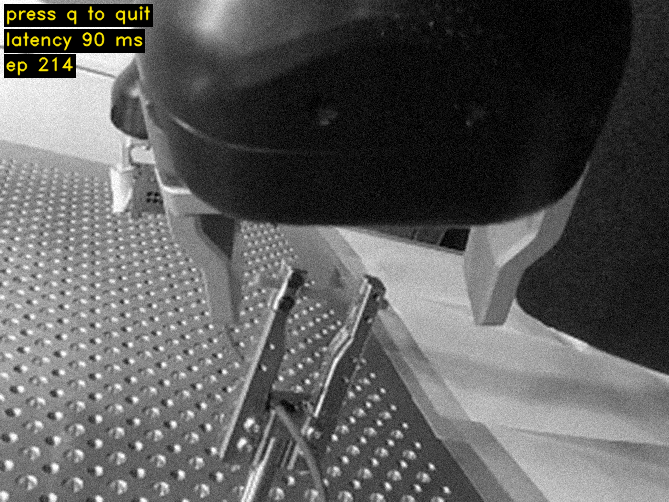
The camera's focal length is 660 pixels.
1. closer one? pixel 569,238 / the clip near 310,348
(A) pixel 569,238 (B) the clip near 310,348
B
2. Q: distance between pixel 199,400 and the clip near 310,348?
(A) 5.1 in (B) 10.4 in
A
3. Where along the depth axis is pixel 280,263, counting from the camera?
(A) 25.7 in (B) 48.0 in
A
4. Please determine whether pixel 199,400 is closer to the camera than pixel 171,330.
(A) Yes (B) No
A
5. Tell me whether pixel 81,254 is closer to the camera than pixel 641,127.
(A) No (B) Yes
B
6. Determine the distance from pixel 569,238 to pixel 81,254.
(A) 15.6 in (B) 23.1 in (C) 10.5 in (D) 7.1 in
B
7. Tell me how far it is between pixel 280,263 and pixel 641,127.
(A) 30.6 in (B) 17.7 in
B
